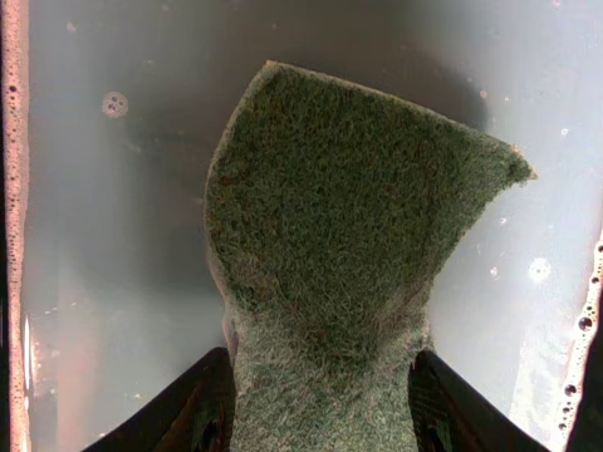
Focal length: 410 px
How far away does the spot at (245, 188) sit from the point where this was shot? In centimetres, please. around 9.1 cm
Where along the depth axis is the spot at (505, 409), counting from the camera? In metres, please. around 0.132 m
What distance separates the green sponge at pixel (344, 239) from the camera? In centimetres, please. around 9.1 cm
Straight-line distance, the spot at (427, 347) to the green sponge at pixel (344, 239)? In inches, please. around 1.5 in
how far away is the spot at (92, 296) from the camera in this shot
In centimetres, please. around 11.1 cm
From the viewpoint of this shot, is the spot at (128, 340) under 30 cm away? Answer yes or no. yes
